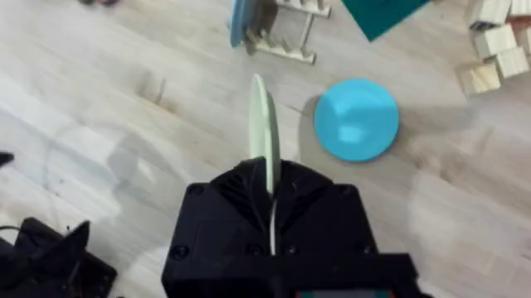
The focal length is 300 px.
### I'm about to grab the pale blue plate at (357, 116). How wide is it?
11.4 cm.

